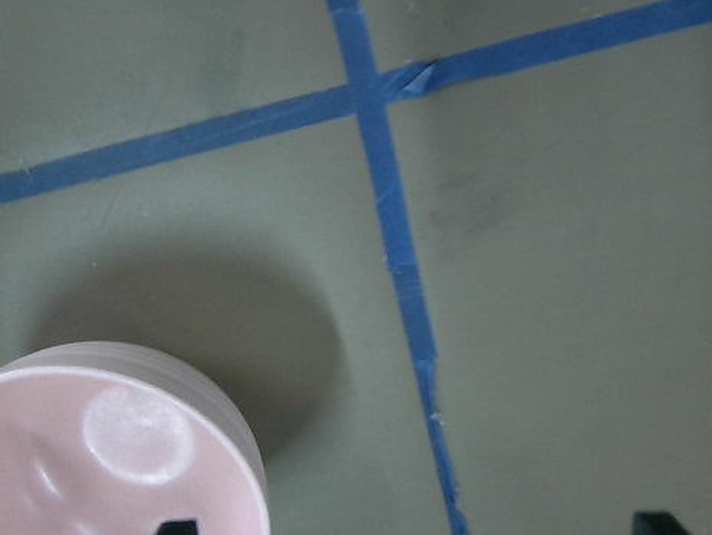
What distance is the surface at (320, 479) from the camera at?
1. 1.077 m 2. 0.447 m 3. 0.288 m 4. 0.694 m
3. 0.288 m
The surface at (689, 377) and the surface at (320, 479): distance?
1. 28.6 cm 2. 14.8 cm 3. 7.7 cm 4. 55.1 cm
2. 14.8 cm
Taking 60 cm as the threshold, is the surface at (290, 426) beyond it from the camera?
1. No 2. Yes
1. No
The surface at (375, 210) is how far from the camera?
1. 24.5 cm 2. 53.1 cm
1. 24.5 cm
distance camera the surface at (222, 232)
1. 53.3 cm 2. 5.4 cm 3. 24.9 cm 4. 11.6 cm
3. 24.9 cm
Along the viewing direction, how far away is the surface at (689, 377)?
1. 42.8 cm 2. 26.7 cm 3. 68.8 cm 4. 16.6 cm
2. 26.7 cm
